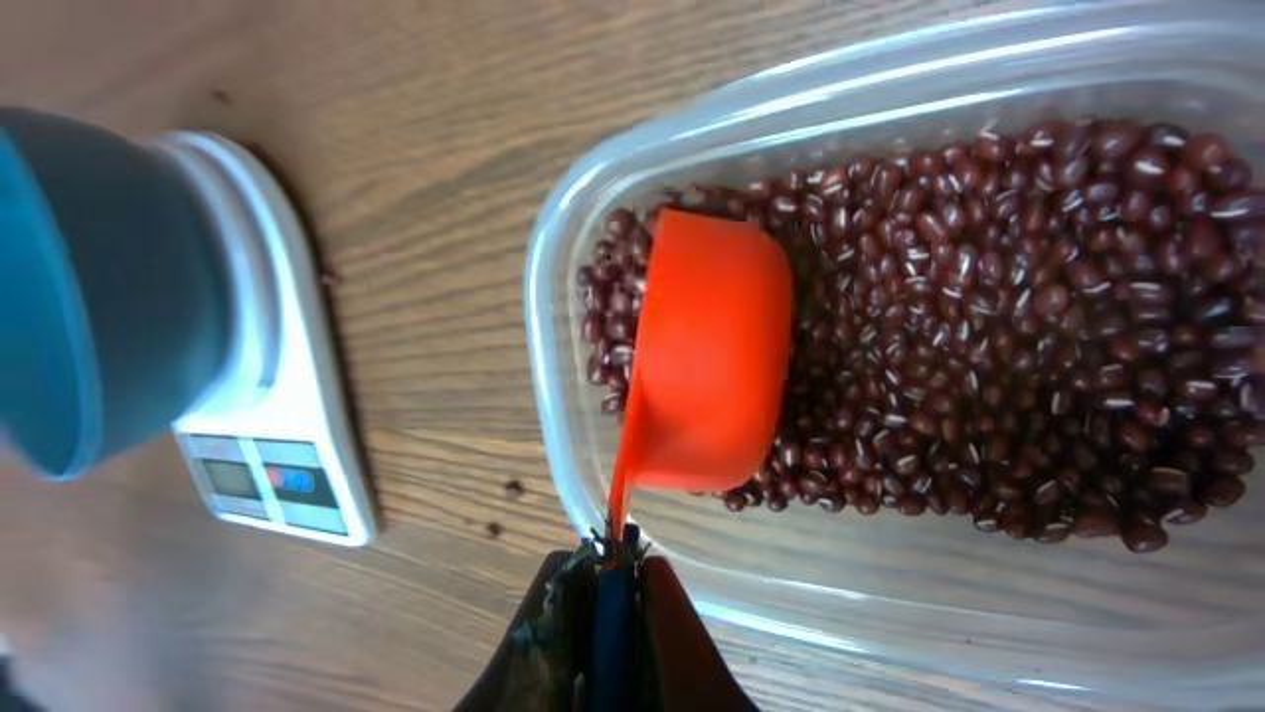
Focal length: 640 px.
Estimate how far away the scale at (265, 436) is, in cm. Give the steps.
True size: about 21.6 cm
Edge pixels: (195, 133), (288, 532)
Size in the image = sqrt((288 - 195)^2 + (532 - 133)^2) = 410 px
Depth = focal length * true size / size in the image = 640 * 21.6 / 410 = 33.7 cm
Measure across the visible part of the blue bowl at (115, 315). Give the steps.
True size: about 13.4 cm
Edge pixels: (115, 135), (115, 451)
Size in the image = 451 - 135 = 316 px
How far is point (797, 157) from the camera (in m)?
0.143
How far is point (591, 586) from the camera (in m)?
0.081
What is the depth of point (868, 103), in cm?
12.1
